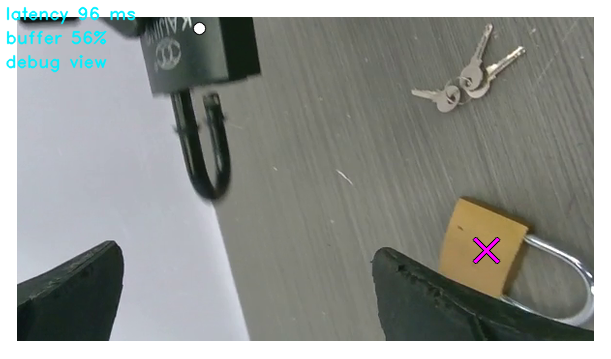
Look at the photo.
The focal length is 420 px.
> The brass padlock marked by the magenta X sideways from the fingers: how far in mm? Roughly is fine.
166 millimetres right
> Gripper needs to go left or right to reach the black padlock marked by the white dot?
Left
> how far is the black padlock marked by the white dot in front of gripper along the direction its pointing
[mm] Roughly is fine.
About 55 millimetres
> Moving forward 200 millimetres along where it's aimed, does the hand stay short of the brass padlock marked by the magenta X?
No
